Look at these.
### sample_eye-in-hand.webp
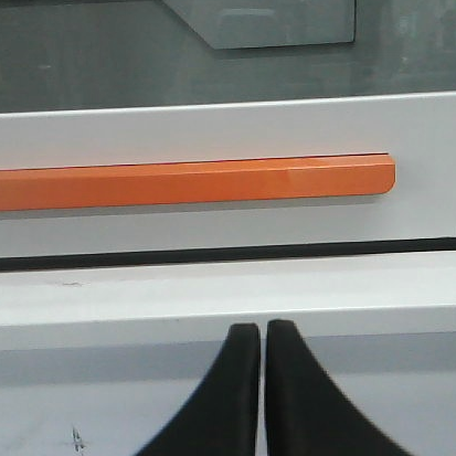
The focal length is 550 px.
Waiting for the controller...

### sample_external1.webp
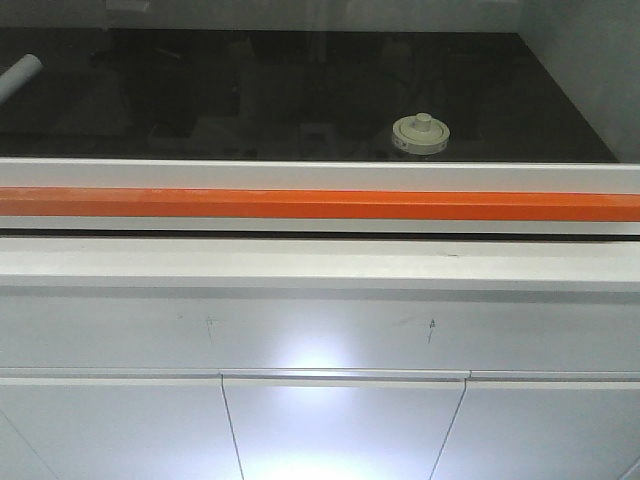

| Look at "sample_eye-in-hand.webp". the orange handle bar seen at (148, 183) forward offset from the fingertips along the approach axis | 26.5 centimeters. |
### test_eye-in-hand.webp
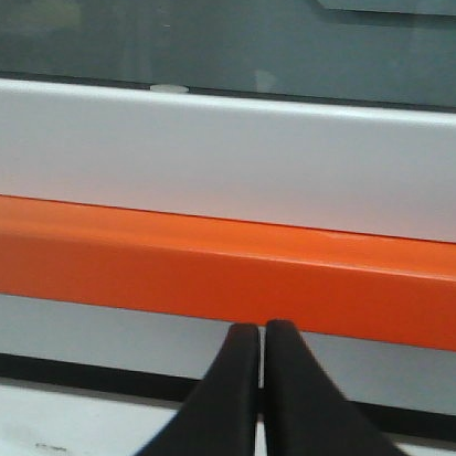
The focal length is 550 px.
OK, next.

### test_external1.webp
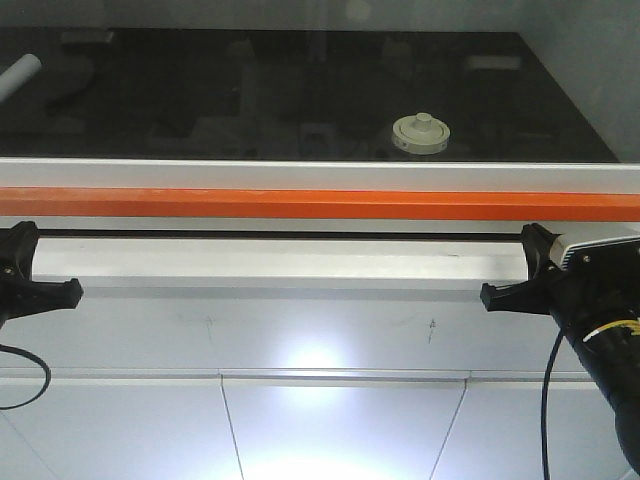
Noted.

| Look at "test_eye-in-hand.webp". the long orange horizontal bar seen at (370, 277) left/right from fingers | Right by 3.2 centimeters. |
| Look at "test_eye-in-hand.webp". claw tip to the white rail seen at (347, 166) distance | 7.5 centimeters. |
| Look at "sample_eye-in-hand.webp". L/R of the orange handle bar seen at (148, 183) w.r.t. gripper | Left. |
